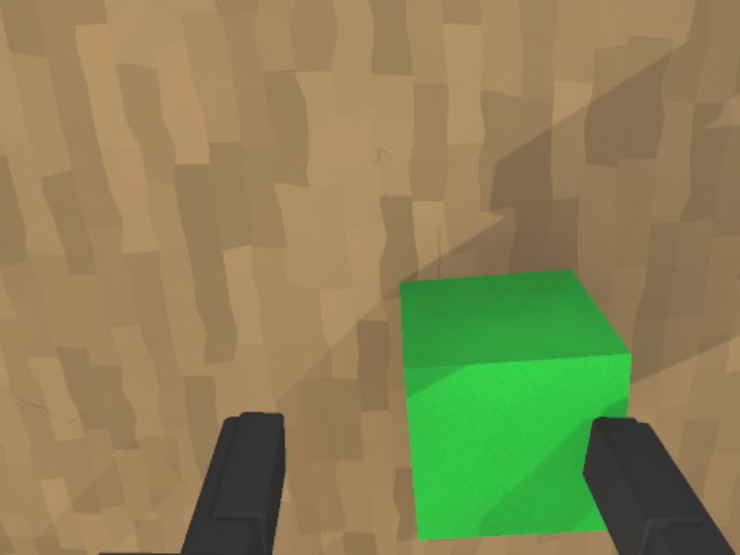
Checking the cube at column 506, row 401 against the surface at column 493, row 178, the farther from the camera turns out to be the surface at column 493, row 178.
Depth comparison of the surface at column 317, row 307 and the surface at column 384, row 10: the farther is the surface at column 317, row 307.
The vector from the cube at column 506, row 401 to the surface at column 225, row 3 has a length of 4.4 in.
